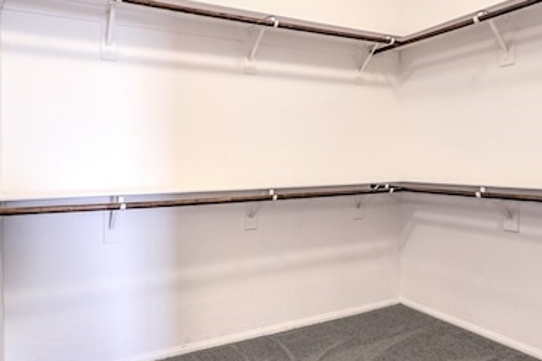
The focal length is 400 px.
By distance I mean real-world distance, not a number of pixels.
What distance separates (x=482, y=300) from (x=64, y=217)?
2.54 meters

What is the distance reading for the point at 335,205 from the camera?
2824 millimetres

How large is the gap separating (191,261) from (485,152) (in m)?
1.92

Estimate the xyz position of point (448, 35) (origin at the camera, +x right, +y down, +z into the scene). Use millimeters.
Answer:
(1148, -957, 2744)

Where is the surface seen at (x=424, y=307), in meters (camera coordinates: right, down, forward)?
(1.09, 0.92, 2.99)

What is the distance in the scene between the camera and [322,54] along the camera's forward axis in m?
2.70

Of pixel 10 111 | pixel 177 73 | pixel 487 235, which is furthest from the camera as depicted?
pixel 487 235

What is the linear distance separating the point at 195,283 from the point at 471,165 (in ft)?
6.17

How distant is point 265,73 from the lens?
2.49 metres

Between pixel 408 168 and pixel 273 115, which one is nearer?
pixel 273 115

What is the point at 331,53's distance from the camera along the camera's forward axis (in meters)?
2.74

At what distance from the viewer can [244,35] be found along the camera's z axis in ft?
7.80

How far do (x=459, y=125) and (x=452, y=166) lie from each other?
27 cm

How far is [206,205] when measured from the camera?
7.54 feet

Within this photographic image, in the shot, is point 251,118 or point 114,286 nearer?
point 114,286

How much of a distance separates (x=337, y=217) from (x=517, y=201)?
1.05 meters

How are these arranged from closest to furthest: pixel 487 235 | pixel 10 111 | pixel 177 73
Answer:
pixel 10 111, pixel 177 73, pixel 487 235

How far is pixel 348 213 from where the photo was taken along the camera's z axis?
2.90m

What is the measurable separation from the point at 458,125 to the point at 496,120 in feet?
0.79

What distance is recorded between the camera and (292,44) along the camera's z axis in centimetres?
256

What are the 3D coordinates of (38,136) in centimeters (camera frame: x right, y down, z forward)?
(-114, -22, 183)

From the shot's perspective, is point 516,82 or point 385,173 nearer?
point 516,82

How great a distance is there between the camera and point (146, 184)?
212cm
